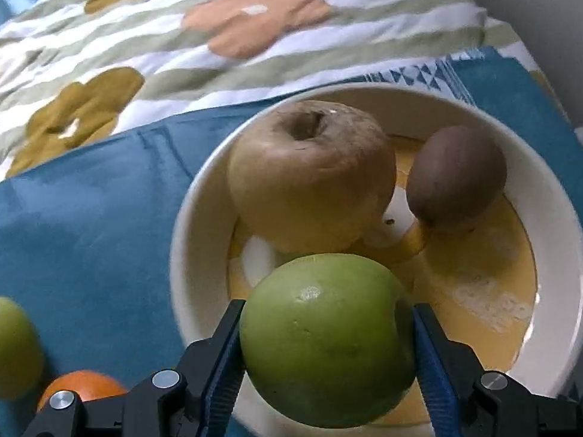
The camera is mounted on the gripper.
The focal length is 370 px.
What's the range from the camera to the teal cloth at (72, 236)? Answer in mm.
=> The teal cloth at (72, 236) has a depth from the camera of 186 mm.
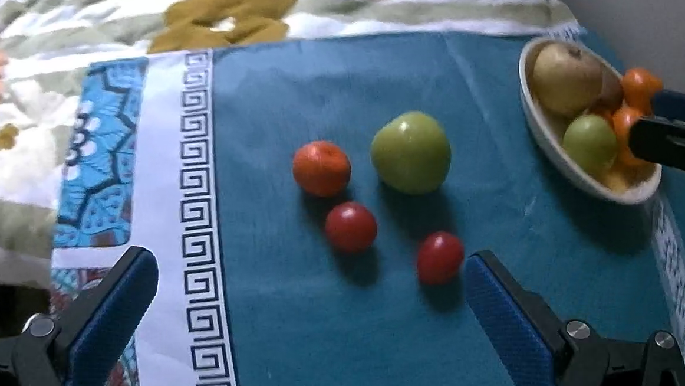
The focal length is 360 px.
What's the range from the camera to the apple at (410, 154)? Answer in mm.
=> The apple at (410, 154) has a depth from the camera of 219 mm.
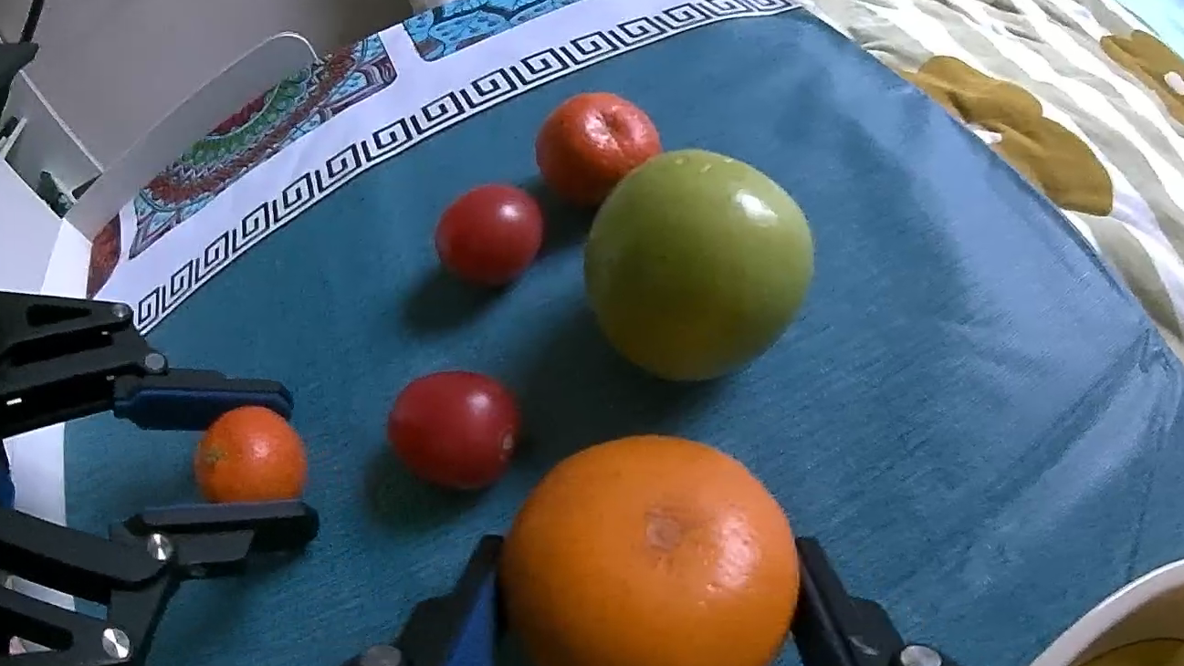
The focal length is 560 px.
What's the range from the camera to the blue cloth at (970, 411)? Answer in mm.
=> The blue cloth at (970, 411) has a depth from the camera of 137 mm.
